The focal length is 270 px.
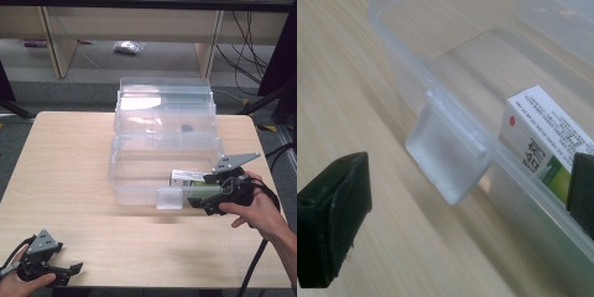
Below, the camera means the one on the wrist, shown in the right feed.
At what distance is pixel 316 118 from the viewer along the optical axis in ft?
1.04

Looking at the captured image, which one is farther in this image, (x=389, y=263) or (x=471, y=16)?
(x=471, y=16)

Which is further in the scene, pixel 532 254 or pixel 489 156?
pixel 532 254

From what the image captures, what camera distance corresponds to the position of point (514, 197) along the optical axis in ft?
0.67

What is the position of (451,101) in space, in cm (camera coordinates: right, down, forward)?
(0.4, -3.2, 18.6)

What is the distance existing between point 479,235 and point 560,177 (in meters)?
0.10

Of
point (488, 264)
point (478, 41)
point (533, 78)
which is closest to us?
point (488, 264)

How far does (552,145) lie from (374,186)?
17.3 centimetres

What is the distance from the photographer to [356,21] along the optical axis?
406mm

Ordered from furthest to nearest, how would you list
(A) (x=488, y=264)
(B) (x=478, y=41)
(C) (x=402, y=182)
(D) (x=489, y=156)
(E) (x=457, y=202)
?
(B) (x=478, y=41), (C) (x=402, y=182), (A) (x=488, y=264), (E) (x=457, y=202), (D) (x=489, y=156)

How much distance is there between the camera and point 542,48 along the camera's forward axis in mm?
346

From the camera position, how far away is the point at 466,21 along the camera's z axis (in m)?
0.38

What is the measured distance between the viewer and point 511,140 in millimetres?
205

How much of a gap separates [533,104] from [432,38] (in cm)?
23.8

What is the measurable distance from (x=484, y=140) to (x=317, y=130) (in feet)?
0.72

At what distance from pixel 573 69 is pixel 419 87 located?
0.650 ft

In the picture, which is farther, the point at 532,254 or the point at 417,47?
the point at 417,47

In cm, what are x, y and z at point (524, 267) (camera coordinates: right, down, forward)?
(6.4, 9.8, 22.0)

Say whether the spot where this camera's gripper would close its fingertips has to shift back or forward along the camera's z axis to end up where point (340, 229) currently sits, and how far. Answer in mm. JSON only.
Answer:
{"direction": "back", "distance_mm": 38}

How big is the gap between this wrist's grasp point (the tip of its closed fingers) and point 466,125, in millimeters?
67

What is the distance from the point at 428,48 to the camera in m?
0.36

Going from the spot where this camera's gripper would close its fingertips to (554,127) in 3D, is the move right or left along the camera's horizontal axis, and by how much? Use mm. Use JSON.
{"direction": "right", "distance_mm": 61}

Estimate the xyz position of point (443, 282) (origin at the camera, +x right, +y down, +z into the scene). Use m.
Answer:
(-0.001, 0.109, 0.218)

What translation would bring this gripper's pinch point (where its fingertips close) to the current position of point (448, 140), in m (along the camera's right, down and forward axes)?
(-0.006, -0.012, 0.082)

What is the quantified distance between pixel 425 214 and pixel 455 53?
21.5 cm

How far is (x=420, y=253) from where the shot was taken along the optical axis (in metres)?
0.23

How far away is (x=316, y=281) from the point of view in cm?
6.9
